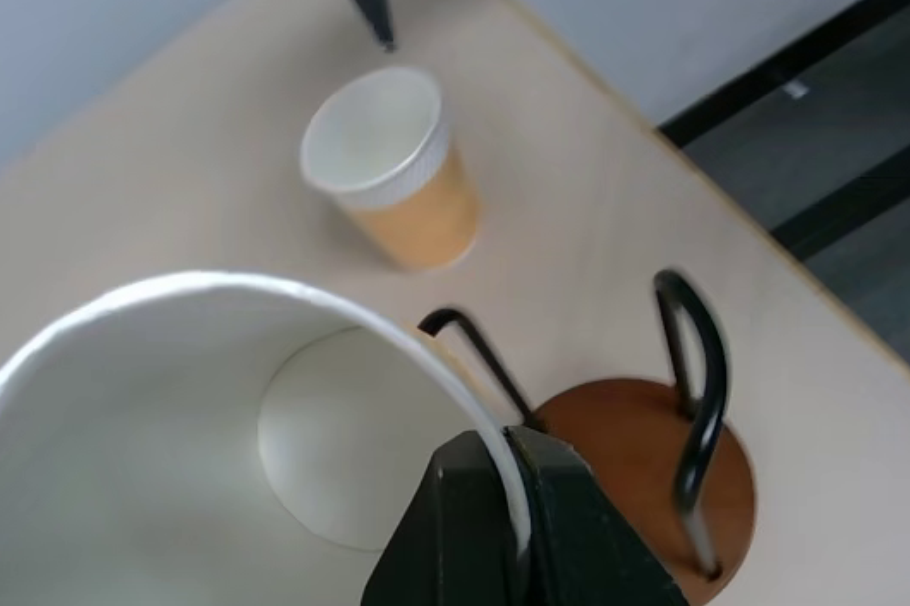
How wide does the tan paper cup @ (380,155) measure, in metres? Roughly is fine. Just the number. 0.07
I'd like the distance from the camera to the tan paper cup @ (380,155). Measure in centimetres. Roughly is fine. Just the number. 32
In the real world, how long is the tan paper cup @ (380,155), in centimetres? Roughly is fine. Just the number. 10
